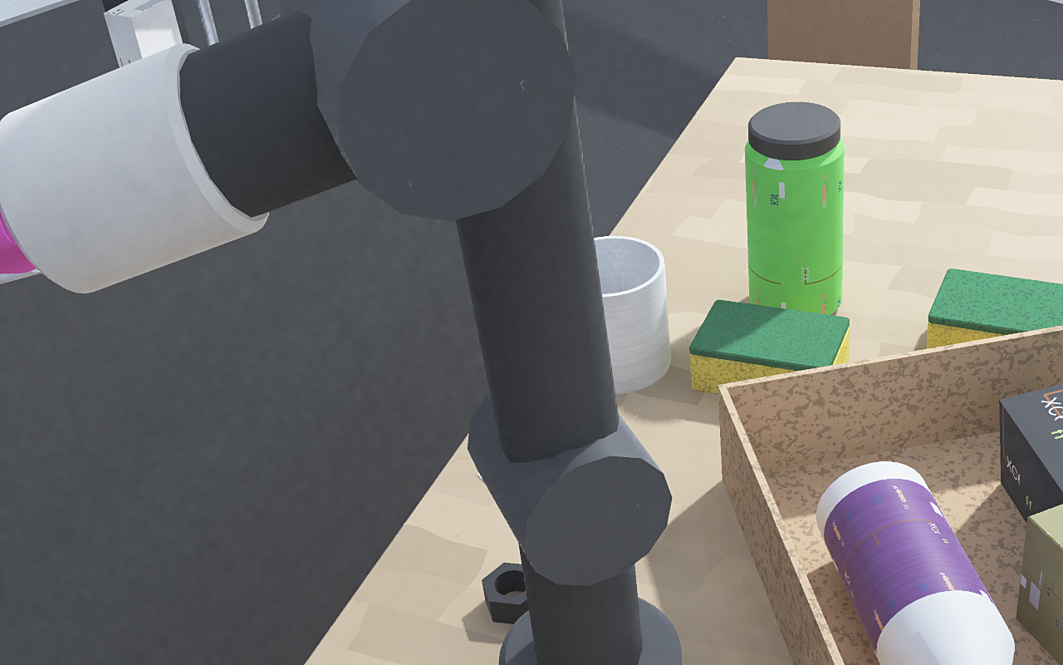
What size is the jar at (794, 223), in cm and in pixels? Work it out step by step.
Physical size ≈ 14.6 cm
Endpoints: (794, 101), (794, 309)
Apparent size = 309 - 101 = 208 px
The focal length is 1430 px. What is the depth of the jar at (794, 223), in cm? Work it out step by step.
Distance from the camera = focal length × physical size / apparent size = 1430 × 14.6 / 208 = 100.4 cm
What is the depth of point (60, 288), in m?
0.887
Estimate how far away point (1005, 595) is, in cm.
79.6
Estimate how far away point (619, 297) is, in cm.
94.8
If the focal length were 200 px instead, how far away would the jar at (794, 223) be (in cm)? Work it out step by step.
Distance from the camera = focal length × physical size / apparent size = 200 × 14.6 / 208 = 14.0 cm
